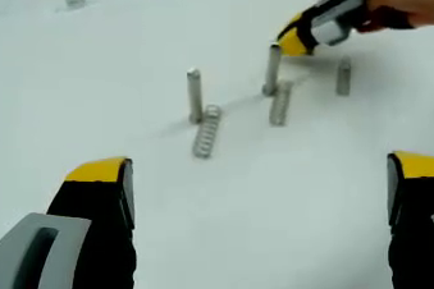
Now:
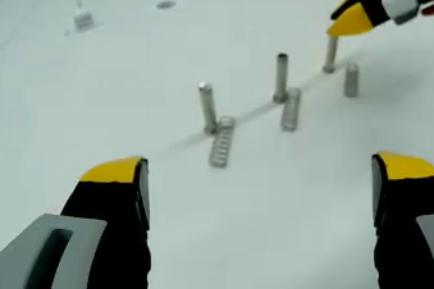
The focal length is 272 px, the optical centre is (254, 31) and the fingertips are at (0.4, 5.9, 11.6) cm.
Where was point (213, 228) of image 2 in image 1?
[194, 221]
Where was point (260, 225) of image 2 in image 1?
[244, 221]
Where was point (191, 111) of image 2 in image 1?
[179, 98]
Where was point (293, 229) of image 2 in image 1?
[279, 226]
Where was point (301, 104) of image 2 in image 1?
[291, 98]
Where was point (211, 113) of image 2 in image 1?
[198, 101]
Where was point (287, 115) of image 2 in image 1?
[276, 109]
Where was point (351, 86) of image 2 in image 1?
[343, 83]
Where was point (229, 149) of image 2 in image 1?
[214, 140]
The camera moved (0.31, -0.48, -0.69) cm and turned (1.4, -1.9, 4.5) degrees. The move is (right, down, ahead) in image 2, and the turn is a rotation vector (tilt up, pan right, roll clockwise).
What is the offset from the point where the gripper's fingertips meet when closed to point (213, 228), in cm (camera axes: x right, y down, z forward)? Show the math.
Match in image 1: (194, 221)
Lens distortion: too large to triangulate
Estimated depth ≈ 16.5 cm
Right of the camera ≈ -3.1 cm
Down from the camera ≈ 14.9 cm
Offset = (right, down, depth) - fingertips = (-3.1, 14.9, 16.5) - (0.4, 5.9, 11.6) = (-3.5, 9.0, 4.9) cm
Between the fingers? no
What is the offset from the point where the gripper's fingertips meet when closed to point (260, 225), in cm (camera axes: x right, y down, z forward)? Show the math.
Match in image 1: (244, 221)
Lens distortion: too large to triangulate
Estimated depth ≈ 16.8 cm
Right of the camera ≈ 0.5 cm
Down from the camera ≈ 14.8 cm
Offset = (right, down, depth) - fingertips = (0.5, 14.8, 16.8) - (0.4, 5.9, 11.6) = (0.1, 8.9, 5.2) cm
Between the fingers? no
